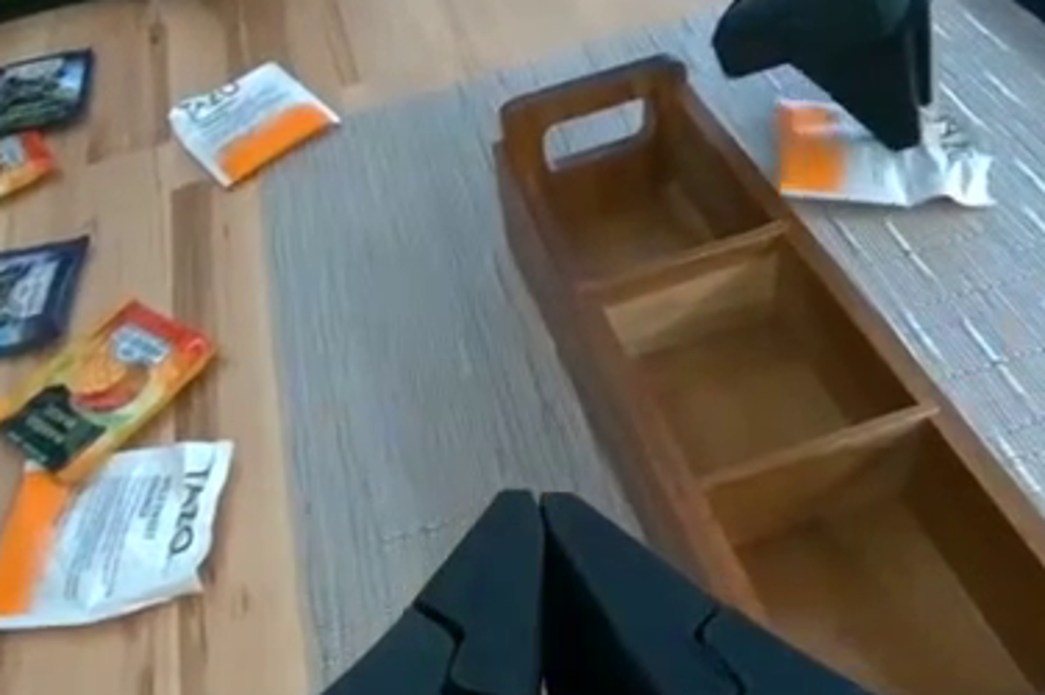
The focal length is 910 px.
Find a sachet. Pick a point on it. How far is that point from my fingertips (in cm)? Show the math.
Where the fingertips would meet: pixel (554, 526), depth ≈ 10.9 cm
Sachet: pixel (887, 162), depth ≈ 36.3 cm
Forward = object depth - fingertip depth = 36.3 - 10.9 = 25.4 cm
Right of the fingertips ≈ 15.9 cm
Down from the fingertips ≈ -10.2 cm
Total distance = √(forward² + right² + down²) = √(25.4² + 15.9² + (-10.2)²) = 31.7 cm
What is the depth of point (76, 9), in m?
0.56
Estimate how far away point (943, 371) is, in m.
0.30
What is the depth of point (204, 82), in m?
0.48
